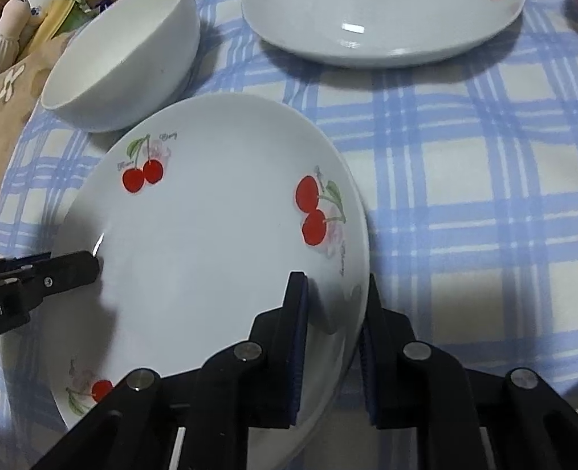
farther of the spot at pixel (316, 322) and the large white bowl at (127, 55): large white bowl at (127, 55)
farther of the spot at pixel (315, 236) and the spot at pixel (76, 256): spot at pixel (76, 256)
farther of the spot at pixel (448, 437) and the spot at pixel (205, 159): spot at pixel (205, 159)
